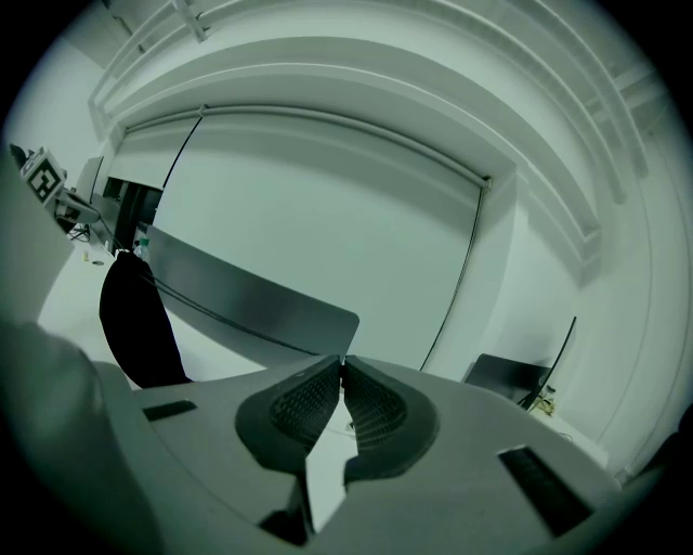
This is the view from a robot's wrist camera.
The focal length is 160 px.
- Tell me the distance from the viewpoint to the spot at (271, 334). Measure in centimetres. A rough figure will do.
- ~38 centimetres
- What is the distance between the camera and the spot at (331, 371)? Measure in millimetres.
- ~96 millimetres
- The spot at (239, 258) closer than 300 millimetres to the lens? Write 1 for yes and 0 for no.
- 0
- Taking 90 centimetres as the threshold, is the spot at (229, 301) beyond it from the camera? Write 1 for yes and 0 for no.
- 0
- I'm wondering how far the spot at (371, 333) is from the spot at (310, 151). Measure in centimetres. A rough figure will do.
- ~83 centimetres
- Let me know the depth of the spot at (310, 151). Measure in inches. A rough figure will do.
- ~24 inches
